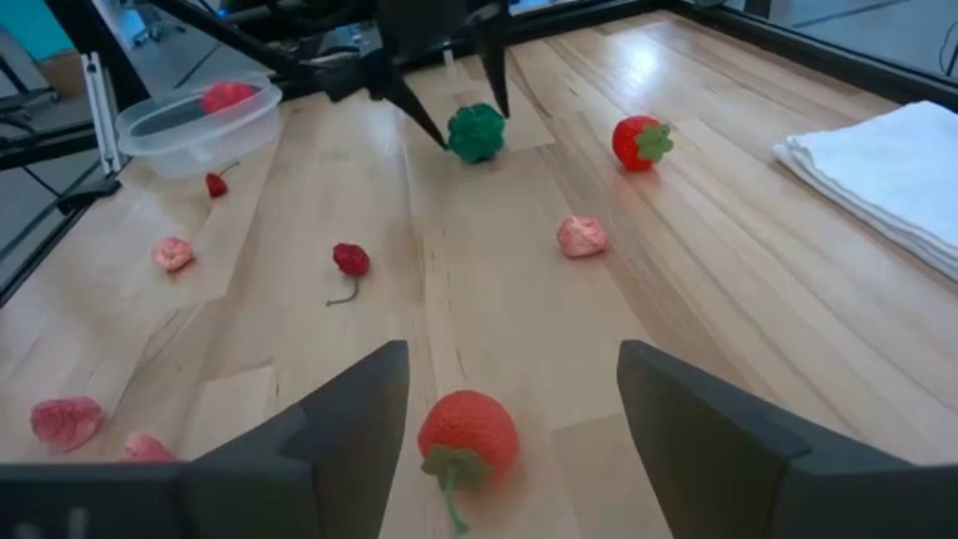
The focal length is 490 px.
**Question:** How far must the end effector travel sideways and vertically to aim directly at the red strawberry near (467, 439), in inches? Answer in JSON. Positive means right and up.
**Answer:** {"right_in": -0.5, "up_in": -2.8}

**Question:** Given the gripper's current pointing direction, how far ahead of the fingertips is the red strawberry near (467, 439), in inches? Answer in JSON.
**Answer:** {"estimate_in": 2.2}

